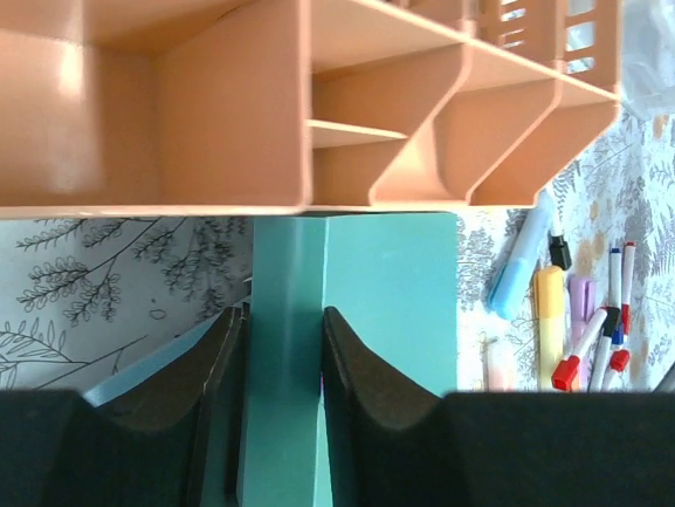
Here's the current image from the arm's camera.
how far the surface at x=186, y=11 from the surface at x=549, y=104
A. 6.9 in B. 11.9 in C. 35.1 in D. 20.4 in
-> A
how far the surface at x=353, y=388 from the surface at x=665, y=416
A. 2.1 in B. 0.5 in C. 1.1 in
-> A
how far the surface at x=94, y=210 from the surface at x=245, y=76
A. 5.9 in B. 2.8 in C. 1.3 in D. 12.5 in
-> B
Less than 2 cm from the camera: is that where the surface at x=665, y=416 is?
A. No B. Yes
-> A
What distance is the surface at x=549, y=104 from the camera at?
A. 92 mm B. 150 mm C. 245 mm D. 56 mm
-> C
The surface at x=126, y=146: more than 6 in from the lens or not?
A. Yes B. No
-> A
